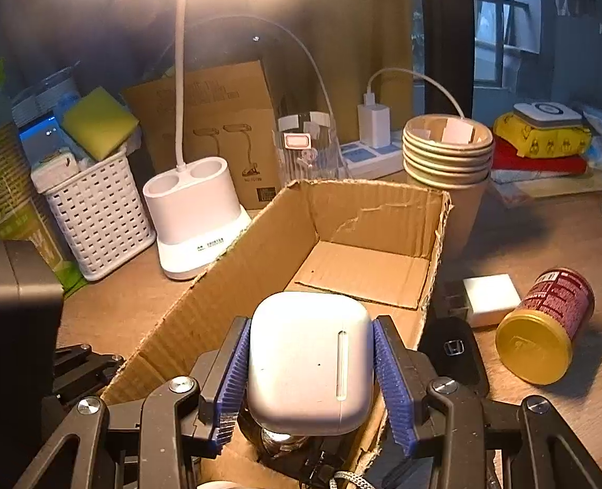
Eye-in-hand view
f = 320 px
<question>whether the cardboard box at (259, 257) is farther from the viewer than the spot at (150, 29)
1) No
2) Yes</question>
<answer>1) No</answer>
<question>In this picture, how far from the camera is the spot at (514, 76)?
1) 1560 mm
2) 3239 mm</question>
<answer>1) 1560 mm</answer>
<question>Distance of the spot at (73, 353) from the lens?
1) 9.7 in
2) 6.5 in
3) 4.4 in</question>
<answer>2) 6.5 in</answer>
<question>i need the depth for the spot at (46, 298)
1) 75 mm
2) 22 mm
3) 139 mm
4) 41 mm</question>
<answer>1) 75 mm</answer>
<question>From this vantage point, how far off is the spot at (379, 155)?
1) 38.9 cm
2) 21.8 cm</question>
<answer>1) 38.9 cm</answer>
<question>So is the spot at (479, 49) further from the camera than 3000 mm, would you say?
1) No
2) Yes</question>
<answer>1) No</answer>
